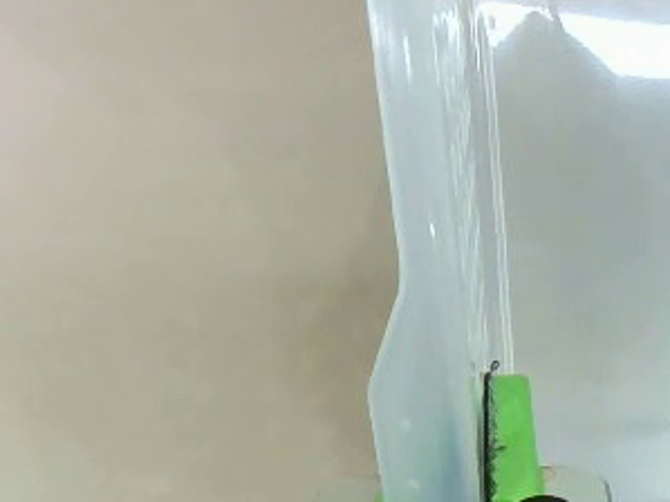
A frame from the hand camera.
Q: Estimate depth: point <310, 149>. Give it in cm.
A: Approx. 19.4cm.
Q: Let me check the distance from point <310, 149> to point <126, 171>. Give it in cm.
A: Approx. 5.0cm.
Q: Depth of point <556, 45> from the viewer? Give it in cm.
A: Approx. 16.5cm.
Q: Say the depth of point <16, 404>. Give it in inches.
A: Approx. 9.6in.
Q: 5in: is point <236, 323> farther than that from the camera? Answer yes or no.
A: Yes.
